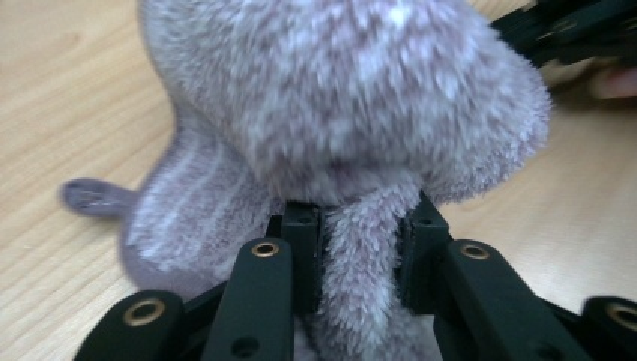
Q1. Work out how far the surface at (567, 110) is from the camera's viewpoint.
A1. 17.2 cm.

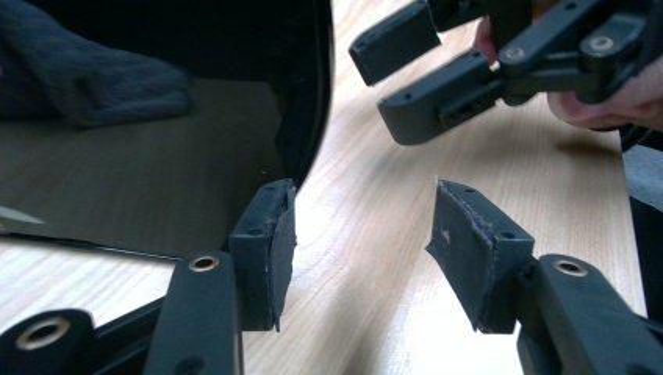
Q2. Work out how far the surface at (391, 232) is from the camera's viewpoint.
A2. 15.8 cm.

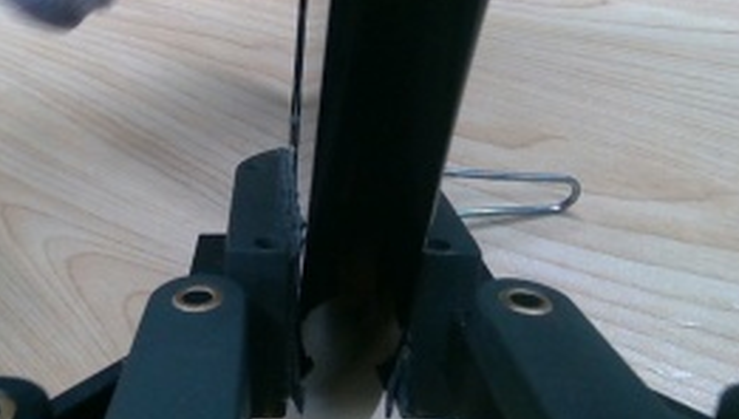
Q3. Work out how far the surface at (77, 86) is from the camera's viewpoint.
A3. 26.6 cm.

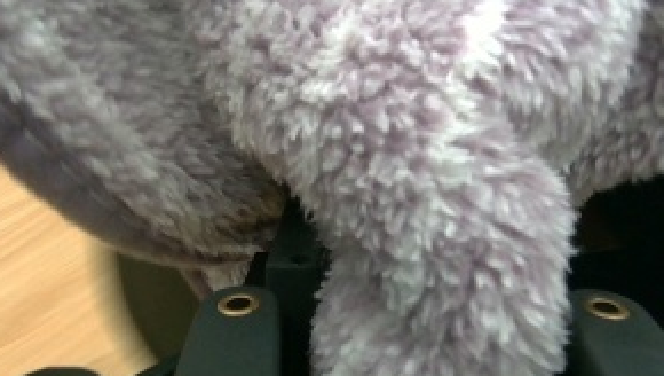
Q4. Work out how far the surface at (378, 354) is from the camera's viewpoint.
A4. 6.3 cm.

